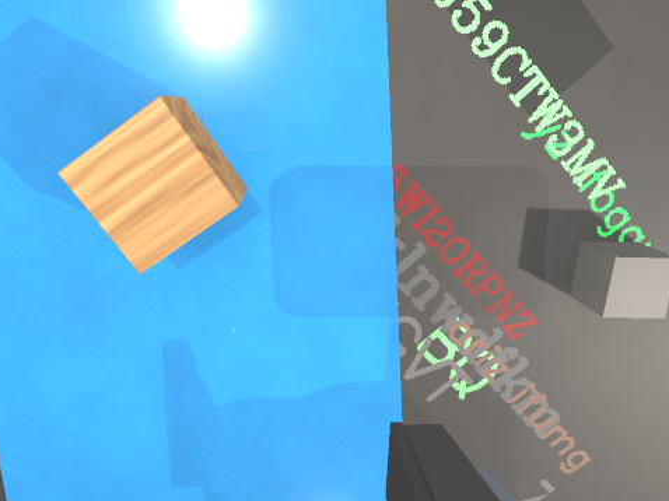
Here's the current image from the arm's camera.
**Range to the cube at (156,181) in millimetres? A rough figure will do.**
Approx. 147 mm.

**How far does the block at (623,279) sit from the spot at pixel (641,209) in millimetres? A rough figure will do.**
Approx. 34 mm.

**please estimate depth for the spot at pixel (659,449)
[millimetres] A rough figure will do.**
Approx. 233 mm.

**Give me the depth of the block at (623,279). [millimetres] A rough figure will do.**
Approx. 186 mm.

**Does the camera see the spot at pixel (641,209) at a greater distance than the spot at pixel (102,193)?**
Yes.

